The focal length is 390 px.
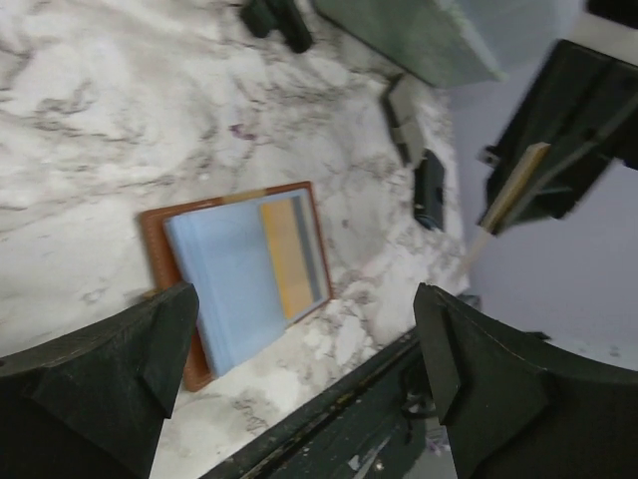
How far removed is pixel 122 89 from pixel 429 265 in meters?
0.47

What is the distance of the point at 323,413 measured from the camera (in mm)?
338

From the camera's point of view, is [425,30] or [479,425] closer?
[479,425]

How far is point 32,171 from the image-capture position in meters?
0.17

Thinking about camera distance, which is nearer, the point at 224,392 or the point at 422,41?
the point at 224,392

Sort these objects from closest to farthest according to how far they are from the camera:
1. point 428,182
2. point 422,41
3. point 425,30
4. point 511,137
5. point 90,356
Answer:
1. point 90,356
2. point 511,137
3. point 425,30
4. point 422,41
5. point 428,182

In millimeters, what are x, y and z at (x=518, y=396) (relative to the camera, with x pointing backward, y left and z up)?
(-74, -38, -29)

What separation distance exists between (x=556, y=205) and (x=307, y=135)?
0.20 m

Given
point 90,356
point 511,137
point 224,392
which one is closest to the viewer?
point 90,356

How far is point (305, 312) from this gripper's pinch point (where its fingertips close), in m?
0.16

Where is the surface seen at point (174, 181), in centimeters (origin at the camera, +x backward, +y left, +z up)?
(-22.5, 8.5, 3.6)

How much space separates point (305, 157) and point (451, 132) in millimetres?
507

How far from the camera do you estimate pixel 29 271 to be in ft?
0.53

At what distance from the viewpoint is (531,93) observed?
25.9 centimetres

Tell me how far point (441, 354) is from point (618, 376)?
2.37 inches

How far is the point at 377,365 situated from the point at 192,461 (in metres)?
0.24

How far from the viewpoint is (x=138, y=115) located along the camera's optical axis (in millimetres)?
209

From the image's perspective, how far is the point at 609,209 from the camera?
0.66 metres

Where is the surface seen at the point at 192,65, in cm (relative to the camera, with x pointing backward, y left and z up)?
(-24.2, 8.1, 11.1)

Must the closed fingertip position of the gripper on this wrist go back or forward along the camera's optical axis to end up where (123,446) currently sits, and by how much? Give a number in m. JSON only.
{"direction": "back", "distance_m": 0.053}

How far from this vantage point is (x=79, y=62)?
0.607 ft

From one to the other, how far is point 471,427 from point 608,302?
735 millimetres

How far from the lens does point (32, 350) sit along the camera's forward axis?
8.4cm

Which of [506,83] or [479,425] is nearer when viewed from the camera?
[479,425]

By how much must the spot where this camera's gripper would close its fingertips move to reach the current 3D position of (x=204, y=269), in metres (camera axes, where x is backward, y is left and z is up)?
(-0.071, 0.059, 0.004)

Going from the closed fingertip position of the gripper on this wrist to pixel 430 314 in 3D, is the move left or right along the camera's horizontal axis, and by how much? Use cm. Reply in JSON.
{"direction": "right", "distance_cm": 4.4}

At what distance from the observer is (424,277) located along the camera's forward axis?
557 mm
